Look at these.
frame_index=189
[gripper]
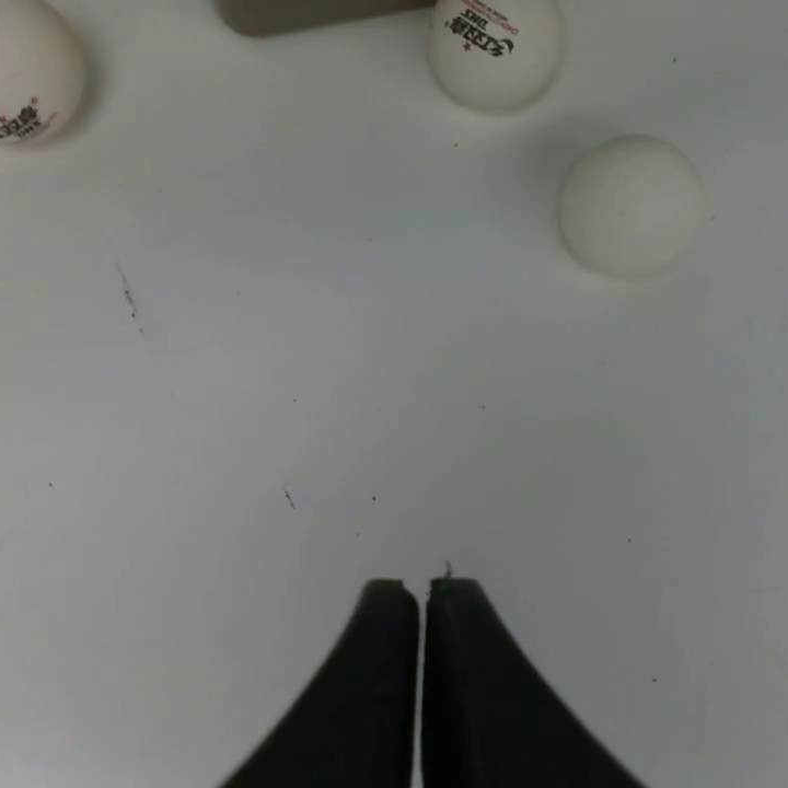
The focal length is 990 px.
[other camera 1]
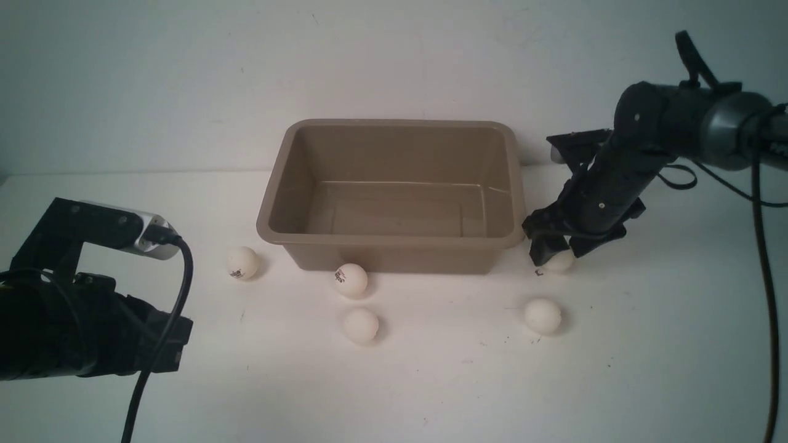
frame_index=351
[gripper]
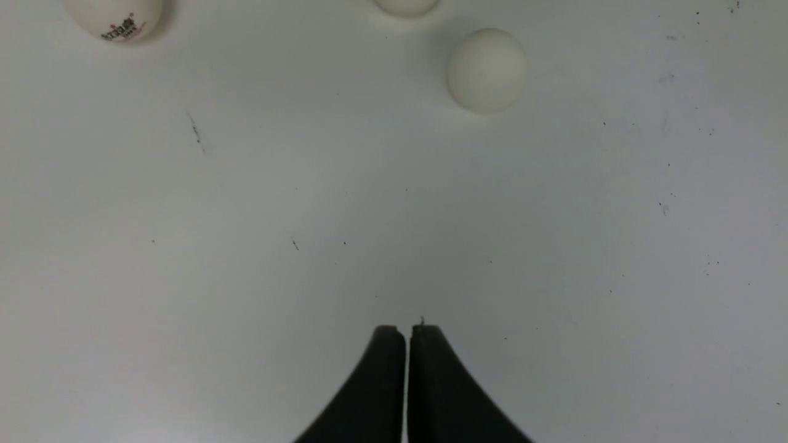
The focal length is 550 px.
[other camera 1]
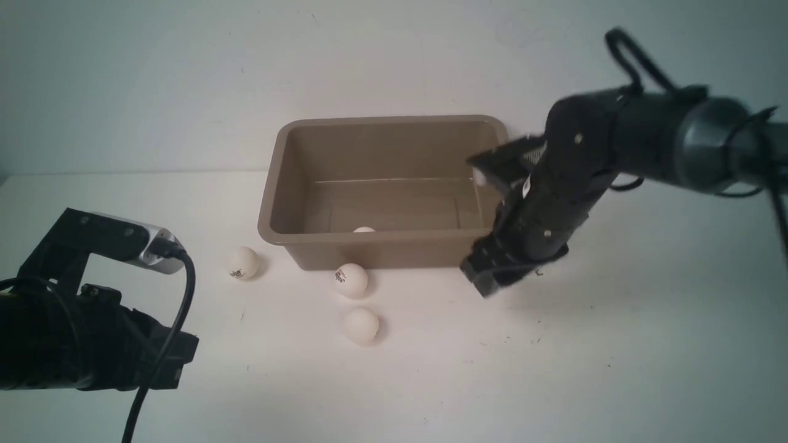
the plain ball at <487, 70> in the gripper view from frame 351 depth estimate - 267 mm
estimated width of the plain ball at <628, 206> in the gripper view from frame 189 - 39 mm
